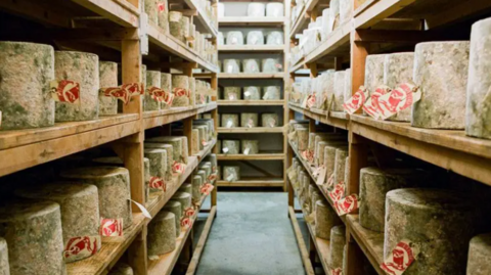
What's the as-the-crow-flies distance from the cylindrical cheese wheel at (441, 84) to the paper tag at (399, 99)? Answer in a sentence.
The vector from the cylindrical cheese wheel at (441, 84) to the paper tag at (399, 99) has a length of 0.5 feet.
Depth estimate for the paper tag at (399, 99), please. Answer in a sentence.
From the lens, the paper tag at (399, 99) is about 7.3 feet away.
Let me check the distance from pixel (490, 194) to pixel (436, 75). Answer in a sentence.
From pixel (490, 194) to pixel (436, 75) it is 2.1 feet.
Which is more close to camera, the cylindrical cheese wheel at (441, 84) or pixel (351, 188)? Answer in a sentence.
Between the cylindrical cheese wheel at (441, 84) and pixel (351, 188), the lens is nearest to the cylindrical cheese wheel at (441, 84).
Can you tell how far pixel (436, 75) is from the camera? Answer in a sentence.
In camera coordinates, pixel (436, 75) has a depth of 7.0 feet.
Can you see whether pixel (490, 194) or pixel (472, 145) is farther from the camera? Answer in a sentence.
Out of pixel (490, 194) and pixel (472, 145), the one further from the camera is pixel (490, 194).
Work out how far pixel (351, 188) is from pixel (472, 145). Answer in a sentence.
Taking depth into account, pixel (351, 188) and pixel (472, 145) are 3.7 feet apart.
